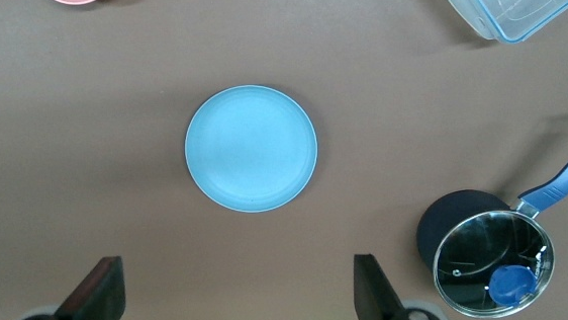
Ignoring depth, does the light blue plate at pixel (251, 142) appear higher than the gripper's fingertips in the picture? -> Yes.
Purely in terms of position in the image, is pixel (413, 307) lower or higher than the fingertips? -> Pixel (413, 307) is lower in the image.
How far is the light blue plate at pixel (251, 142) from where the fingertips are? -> Around 17.5 in, I'd say.
